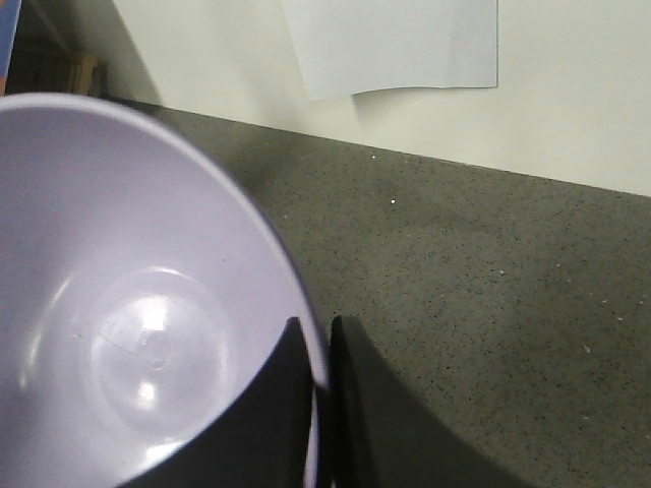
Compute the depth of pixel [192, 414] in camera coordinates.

15.1 cm

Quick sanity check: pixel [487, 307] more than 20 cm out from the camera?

yes

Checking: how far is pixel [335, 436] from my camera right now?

9.6 cm

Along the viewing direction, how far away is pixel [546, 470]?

36.5 cm

